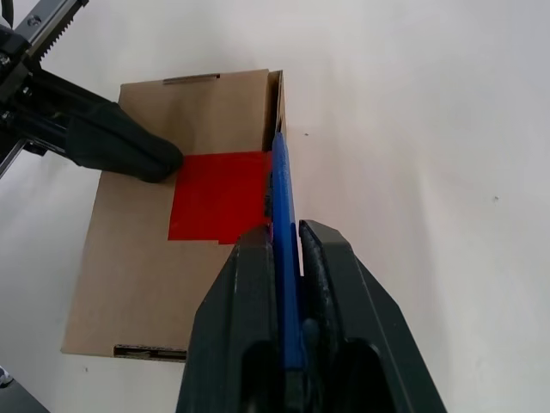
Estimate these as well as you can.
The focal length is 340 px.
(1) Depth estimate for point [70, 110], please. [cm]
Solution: Roughly 15.3 cm.
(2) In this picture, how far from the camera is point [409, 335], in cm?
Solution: Its depth is about 6.0 cm.
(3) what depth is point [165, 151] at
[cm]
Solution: Roughly 15.5 cm.
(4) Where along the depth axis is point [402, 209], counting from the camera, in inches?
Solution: Maybe 7.9 in.
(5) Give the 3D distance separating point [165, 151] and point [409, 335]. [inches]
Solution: roughly 5.1 in
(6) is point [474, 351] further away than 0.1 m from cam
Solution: Yes.
